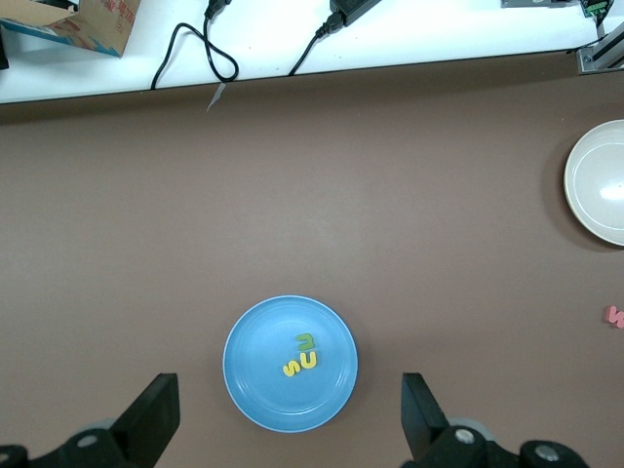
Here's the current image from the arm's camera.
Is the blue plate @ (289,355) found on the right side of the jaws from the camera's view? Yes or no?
no

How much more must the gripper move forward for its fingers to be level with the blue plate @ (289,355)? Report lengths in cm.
Along the tool axis, the blue plate @ (289,355) sits beyond the tool tip by 39.7 centimeters.

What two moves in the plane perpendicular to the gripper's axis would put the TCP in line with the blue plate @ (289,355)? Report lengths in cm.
The alignment correction needed for the blue plate @ (289,355) in the gripper frame is 3.0 centimeters to the left and 15.1 centimeters down.

